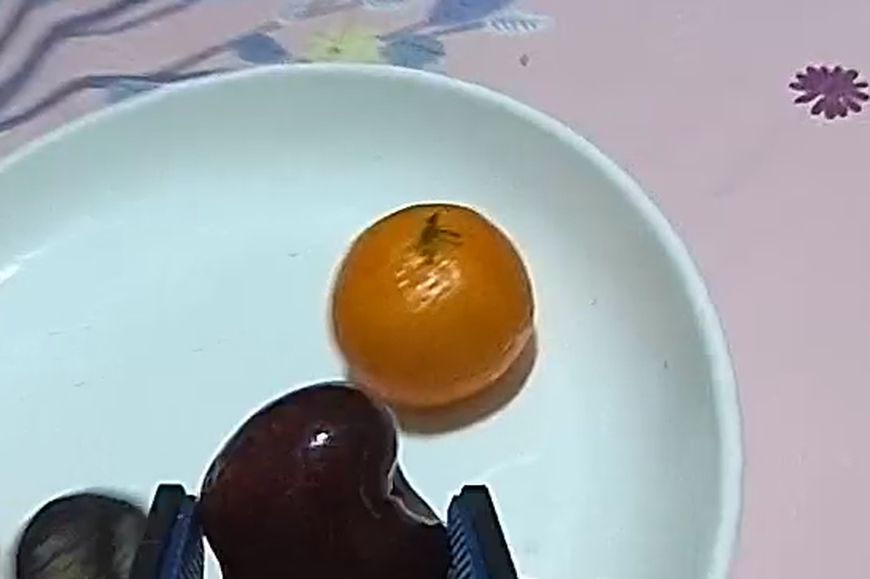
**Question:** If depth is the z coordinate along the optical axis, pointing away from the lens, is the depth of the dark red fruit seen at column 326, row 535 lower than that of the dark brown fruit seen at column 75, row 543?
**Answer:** yes

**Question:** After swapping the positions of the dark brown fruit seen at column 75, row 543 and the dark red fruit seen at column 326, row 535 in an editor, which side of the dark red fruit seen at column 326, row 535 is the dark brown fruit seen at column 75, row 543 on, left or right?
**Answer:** right

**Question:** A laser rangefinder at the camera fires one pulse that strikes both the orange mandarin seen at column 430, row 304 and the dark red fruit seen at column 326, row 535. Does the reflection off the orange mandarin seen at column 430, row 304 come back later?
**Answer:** yes

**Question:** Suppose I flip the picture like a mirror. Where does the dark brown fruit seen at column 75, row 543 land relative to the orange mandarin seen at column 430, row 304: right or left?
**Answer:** right

